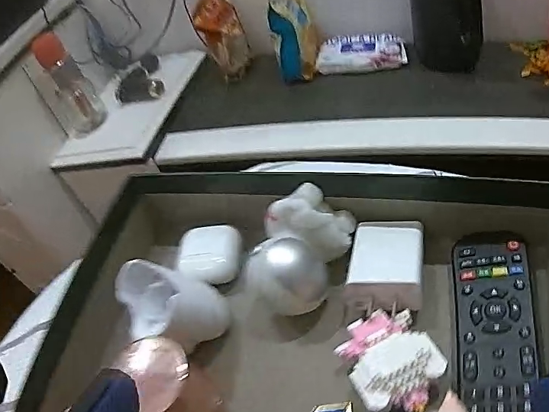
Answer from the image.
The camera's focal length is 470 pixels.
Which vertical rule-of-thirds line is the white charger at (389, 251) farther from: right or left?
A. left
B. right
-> A. left
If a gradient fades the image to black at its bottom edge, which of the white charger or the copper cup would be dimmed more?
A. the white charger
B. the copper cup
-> B. the copper cup
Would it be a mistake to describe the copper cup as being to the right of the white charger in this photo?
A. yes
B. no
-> A. yes
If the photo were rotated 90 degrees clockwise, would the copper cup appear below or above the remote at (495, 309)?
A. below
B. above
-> B. above
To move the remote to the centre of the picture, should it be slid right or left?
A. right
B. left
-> B. left
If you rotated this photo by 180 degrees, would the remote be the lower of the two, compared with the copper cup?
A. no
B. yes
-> B. yes
